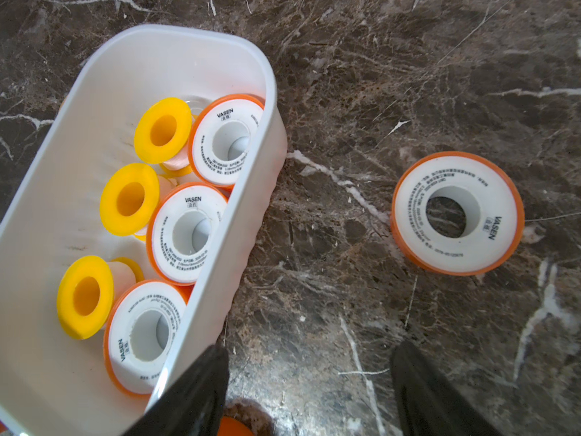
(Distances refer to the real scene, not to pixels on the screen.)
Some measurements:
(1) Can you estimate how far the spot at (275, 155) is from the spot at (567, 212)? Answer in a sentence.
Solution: The actual distance between the spot at (567, 212) and the spot at (275, 155) is close to 193 mm.
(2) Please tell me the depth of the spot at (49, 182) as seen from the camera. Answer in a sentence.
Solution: The camera is separated from the spot at (49, 182) by 194 mm.
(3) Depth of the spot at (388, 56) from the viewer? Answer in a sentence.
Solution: The spot at (388, 56) lies at roughly 199 mm from the camera.
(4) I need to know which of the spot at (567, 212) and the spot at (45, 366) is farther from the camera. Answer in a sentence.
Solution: Between the spot at (567, 212) and the spot at (45, 366), the greater distance from the camera belongs to the spot at (45, 366).
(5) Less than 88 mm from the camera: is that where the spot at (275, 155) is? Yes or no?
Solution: no
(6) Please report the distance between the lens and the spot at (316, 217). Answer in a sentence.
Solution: From the viewpoint of this photo, the spot at (316, 217) is 189 mm away.
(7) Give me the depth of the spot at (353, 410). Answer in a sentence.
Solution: The spot at (353, 410) appears at a camera distance of 156 mm.
